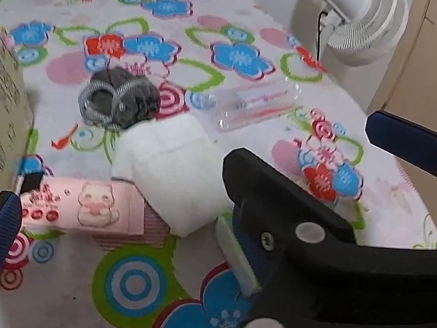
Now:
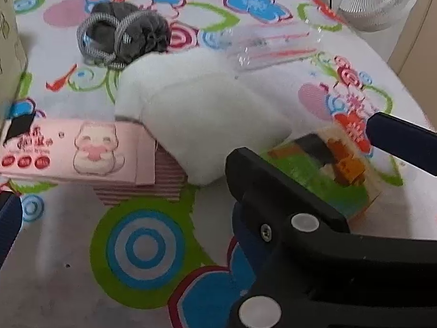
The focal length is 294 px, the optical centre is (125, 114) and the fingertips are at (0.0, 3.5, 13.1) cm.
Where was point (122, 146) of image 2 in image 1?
[117, 203]
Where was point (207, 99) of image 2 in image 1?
[188, 164]
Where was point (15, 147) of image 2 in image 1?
[28, 201]
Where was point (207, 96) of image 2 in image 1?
[189, 162]
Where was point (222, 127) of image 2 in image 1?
[200, 188]
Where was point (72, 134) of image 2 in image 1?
[76, 192]
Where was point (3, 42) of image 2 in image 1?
[15, 109]
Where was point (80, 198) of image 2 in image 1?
[83, 245]
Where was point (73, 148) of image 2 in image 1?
[77, 204]
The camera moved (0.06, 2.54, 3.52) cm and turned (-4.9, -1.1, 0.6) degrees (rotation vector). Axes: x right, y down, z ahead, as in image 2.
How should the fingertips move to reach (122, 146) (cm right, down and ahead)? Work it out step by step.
In image 1: (117, 203)
Lens distortion: too large to triangulate
Depth by eye ≈ 16.0 cm
Right of the camera = (x - centre x) * depth / focal length = (122 - 125) * 16.0 / 294 = -0.2 cm
Down from the camera = (y - centre y) * depth / focal length = (146 - 114) * 16.0 / 294 = 1.7 cm
From the fingertips = (right, down, depth) - fingertips = (-0.2, 1.7, 16.0) - (0.0, 3.5, 13.1) = (-0.2, -1.8, 2.9) cm
Is that point where the fingertips would close? no
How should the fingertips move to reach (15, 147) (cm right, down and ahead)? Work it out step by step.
In image 1: (28, 201)
Lens distortion: too large to triangulate
Depth by eye ≈ 16.2 cm
Right of the camera ≈ -6.4 cm
Down from the camera ≈ 1.9 cm
From the fingertips = (right, down, depth) - fingertips = (-6.4, 1.9, 16.2) - (0.0, 3.5, 13.1) = (-6.4, -1.6, 3.1) cm
Is that point where the fingertips would close? no
